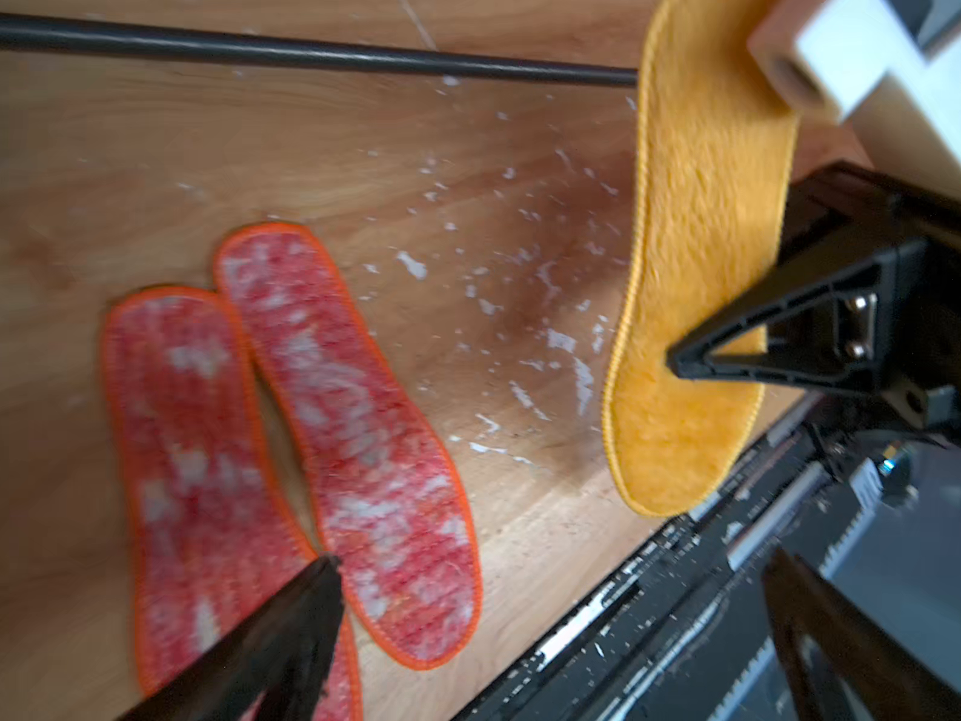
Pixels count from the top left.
**Question:** In the real world, how long is the insole at (393, 519)?
**Answer:** Approx. 0.241 meters

**Question:** What's the distance to the insole at (393, 519) from the camera position?
**Answer:** Approx. 0.221 meters

